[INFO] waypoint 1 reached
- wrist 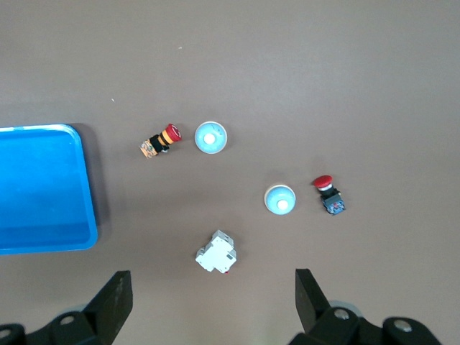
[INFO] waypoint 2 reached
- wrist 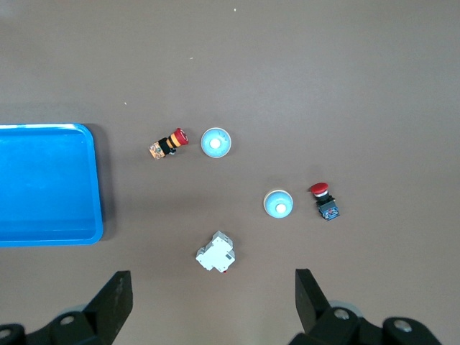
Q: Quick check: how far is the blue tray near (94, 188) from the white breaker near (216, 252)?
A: 0.292 m
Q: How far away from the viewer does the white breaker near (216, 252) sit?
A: 0.606 m
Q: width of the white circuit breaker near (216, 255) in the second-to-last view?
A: 0.085 m
